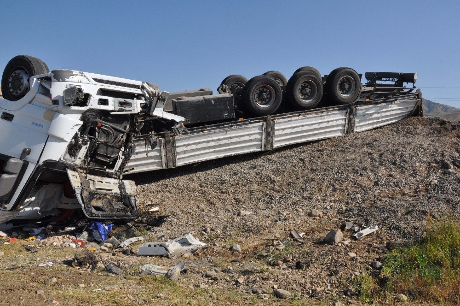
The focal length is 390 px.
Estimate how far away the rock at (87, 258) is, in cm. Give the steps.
Opposite edges: (72, 261), (98, 261)
Real size ≈ 26.7 cm
Size in pixels = 98 - 72 = 26 px
Distance = focal length * real size / size in pixels = 390 * 26.7 / 26 = 400.5 cm
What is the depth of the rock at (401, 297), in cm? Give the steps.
Opposite edges: (394, 297), (407, 297)
Real size ≈ 11.1 cm
Size in pixels = 407 - 394 = 13 px
Distance = focal length * real size / size in pixels = 390 * 11.1 / 13 = 333.0 cm
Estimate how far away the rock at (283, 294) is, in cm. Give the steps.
Opposite edges: (273, 291), (290, 295)
Real size ≈ 15.1 cm
Size in pixels = sqrt((290 - 273)^2 + (295 - 291)^2) = 17 px
Distance = focal length * real size / size in pixels = 390 * 15.1 / 17 = 346.4 cm
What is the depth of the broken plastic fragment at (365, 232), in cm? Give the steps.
Opposite edges: (354, 236), (378, 226)
Real size ≈ 32.5 cm
Size in pixels = sqrt((378 - 354)^2 + (236 - 226)^2) = 26 px
Distance = focal length * real size / size in pixels = 390 * 32.5 / 26 = 487.5 cm
